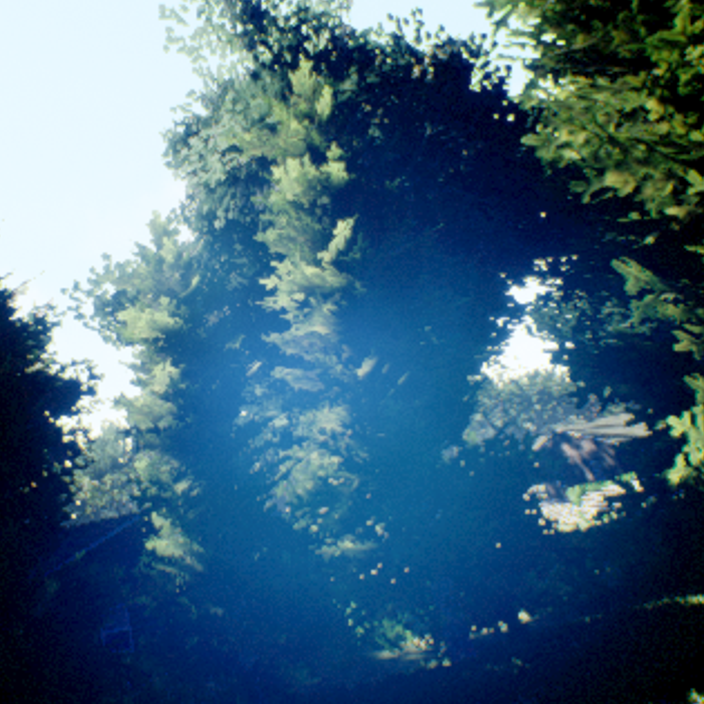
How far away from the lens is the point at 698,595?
2025 centimetres

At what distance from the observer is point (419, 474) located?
18.1m

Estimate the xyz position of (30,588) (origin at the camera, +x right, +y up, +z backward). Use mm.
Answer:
(-7120, -5182, -14919)

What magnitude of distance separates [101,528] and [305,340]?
566 inches

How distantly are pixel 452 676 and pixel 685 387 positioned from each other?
26.7ft

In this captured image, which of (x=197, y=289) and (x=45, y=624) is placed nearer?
(x=45, y=624)

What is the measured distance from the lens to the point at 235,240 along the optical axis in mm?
29778

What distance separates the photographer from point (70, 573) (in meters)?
17.2

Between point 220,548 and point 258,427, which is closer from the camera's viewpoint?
point 220,548

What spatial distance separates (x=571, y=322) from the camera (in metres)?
57.3

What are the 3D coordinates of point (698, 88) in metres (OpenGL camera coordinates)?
(6.57, 5.25, -15.29)

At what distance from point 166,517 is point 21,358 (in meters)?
5.44

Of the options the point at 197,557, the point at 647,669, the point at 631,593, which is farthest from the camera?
the point at 631,593

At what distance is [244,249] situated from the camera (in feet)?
98.3

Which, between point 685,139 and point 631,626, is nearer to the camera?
point 685,139

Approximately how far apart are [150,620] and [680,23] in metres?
22.5

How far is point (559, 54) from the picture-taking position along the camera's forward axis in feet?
63.0

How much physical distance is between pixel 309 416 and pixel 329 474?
2176 millimetres

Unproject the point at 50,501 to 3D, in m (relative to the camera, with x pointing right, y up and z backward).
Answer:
(-7.10, -3.48, -15.83)

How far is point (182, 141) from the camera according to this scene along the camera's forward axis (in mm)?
34766

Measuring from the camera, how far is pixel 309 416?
809 inches

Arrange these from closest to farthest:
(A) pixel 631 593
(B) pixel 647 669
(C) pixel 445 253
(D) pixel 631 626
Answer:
(B) pixel 647 669
(D) pixel 631 626
(A) pixel 631 593
(C) pixel 445 253

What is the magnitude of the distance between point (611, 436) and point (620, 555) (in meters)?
38.5
